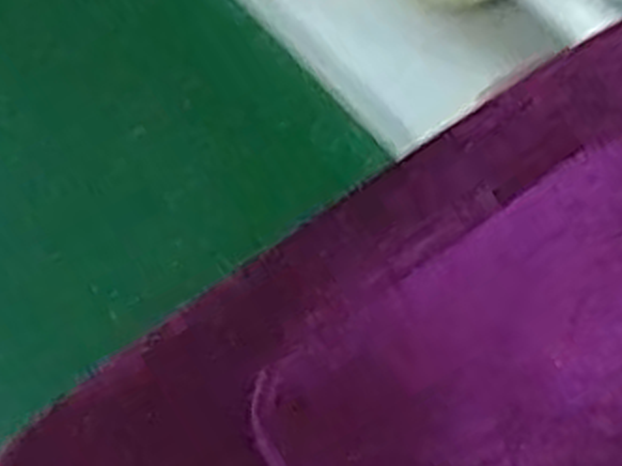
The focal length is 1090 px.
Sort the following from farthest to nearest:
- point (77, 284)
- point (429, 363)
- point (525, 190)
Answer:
point (77, 284) → point (525, 190) → point (429, 363)

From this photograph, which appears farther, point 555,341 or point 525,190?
point 525,190

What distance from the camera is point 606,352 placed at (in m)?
0.728

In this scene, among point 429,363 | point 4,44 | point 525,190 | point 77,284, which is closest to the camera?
point 429,363

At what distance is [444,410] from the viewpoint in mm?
708

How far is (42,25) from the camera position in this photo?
5.205 ft

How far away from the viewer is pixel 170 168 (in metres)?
1.749

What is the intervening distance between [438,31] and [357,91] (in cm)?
16.4

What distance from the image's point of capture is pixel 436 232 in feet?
2.635

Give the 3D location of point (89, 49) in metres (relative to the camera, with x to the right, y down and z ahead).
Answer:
(-0.328, -0.270, 1.625)

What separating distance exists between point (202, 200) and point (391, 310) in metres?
1.099

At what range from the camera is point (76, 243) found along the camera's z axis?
174.9 cm

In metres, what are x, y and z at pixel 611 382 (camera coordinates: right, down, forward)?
(0.199, 0.099, 0.717)

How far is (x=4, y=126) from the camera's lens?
5.318ft

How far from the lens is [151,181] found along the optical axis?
1.762 metres

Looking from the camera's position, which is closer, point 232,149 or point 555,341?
point 555,341

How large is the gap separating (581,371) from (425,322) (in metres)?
0.109

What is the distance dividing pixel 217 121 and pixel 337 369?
42.58 inches

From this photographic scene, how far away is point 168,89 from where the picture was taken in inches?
66.92

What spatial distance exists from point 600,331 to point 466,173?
6.56 inches

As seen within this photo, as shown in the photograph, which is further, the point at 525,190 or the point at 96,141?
the point at 96,141

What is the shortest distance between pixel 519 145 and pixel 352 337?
0.209 m

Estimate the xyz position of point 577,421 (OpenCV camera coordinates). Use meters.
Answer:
(0.174, 0.123, 0.703)
